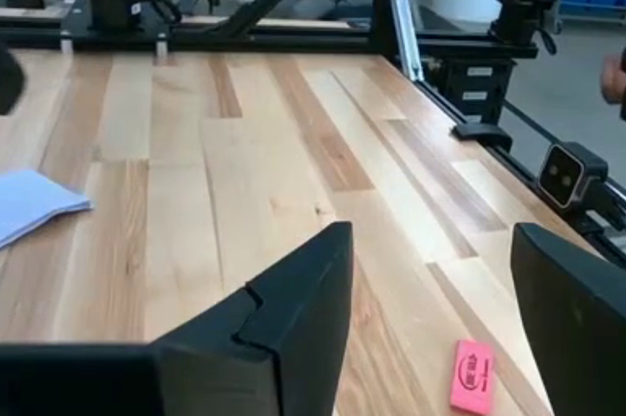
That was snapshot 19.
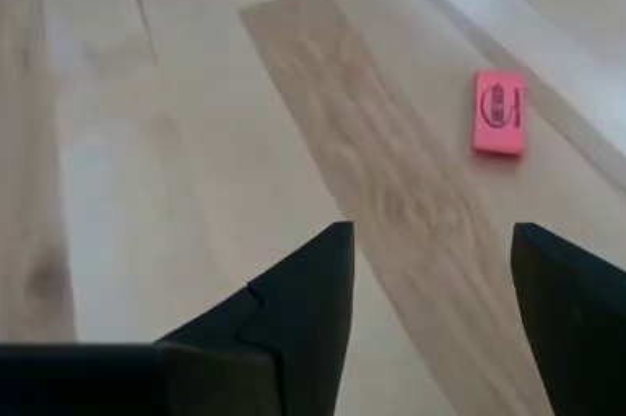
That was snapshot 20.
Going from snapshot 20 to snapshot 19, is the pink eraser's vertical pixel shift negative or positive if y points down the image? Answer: positive
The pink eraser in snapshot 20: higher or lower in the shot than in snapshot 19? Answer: higher
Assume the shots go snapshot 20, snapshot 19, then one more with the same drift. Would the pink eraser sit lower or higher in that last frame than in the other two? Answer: lower
